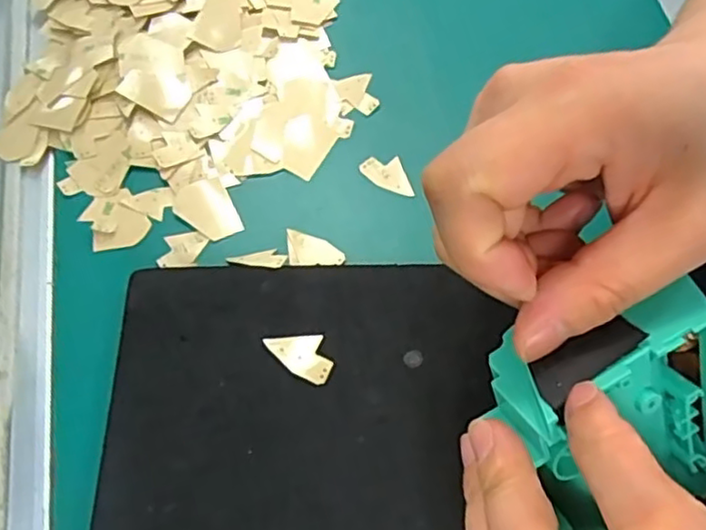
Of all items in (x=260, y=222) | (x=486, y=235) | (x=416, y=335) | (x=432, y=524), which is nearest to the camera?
(x=486, y=235)

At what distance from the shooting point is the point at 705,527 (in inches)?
5.05

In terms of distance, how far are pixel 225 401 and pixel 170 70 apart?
0.524ft

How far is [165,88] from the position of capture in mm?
302

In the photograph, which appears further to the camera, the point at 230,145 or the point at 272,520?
the point at 230,145

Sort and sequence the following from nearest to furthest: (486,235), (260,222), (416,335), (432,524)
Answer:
(486,235), (432,524), (416,335), (260,222)

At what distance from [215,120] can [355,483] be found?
6.77 inches

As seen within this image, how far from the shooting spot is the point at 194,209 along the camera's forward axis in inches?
11.13

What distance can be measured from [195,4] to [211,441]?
212 mm

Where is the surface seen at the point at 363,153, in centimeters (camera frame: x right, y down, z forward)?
(0.5, -5.0, 29.7)

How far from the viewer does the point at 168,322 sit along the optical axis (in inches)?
9.86

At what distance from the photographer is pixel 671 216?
15.9 cm

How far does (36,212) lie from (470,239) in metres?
0.214

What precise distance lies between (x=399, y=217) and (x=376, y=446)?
0.321 ft

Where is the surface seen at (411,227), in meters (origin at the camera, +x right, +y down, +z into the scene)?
(0.025, -0.016, 0.277)

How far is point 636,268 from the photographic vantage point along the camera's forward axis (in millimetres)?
161

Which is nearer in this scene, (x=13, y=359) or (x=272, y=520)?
(x=272, y=520)

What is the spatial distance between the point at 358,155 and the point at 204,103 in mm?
76

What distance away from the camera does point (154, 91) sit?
30.1 centimetres

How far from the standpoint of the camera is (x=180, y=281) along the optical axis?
0.258 metres

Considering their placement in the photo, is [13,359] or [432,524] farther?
[13,359]

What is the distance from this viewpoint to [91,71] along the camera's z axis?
11.91 inches

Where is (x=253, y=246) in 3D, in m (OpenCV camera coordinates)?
(-0.042, -0.008, 0.278)
